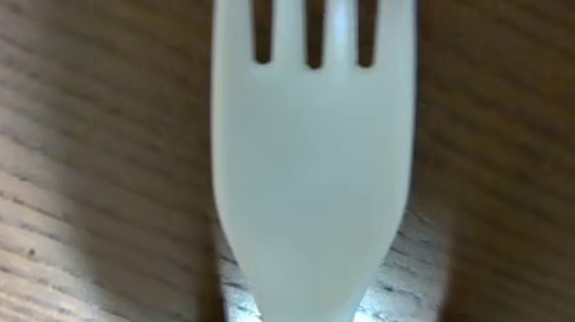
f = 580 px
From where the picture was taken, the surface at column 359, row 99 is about 0.072 m away.
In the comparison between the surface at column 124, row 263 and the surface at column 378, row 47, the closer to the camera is the surface at column 378, row 47.
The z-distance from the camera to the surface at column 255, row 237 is 0.078 m.
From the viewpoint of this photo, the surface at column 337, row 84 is 0.071 m away.
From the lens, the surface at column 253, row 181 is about 0.075 m away.
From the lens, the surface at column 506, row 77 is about 0.076 m away.
